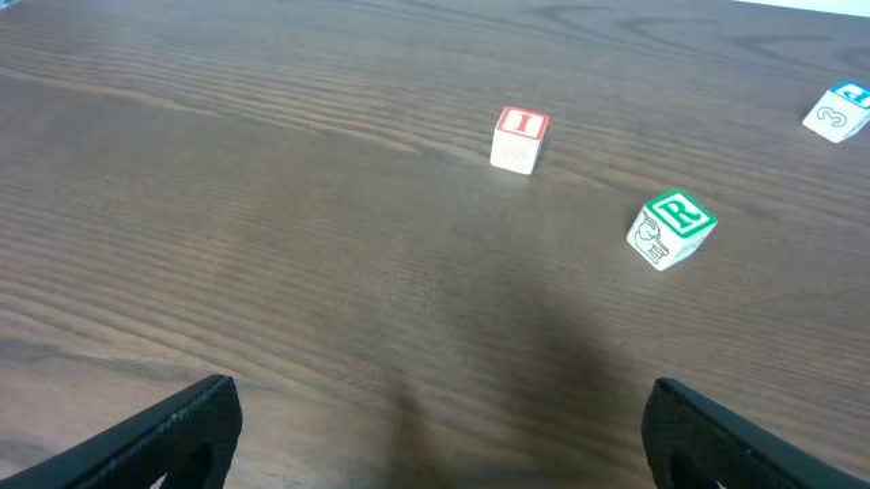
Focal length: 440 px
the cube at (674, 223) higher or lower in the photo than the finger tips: Higher.
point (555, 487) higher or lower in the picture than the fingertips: Lower.
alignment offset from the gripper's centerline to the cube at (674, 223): 0.130m to the right; 0.023m down.
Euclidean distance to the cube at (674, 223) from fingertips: 0.201m.
